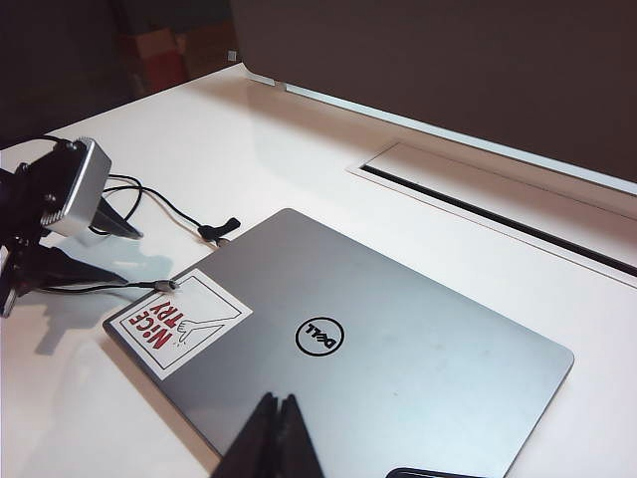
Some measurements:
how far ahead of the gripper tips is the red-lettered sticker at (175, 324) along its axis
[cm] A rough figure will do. 23 centimeters
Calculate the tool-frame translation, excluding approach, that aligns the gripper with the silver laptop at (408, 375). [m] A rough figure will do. right 0.07 meters, then down 0.18 meters
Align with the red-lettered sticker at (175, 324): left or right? left
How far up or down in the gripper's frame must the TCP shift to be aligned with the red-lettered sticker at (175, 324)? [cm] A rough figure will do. down 19 centimeters
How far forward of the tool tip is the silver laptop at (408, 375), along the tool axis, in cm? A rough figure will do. 17 centimeters
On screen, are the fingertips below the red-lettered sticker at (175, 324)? yes
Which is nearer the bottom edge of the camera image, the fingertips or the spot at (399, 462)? the spot at (399, 462)
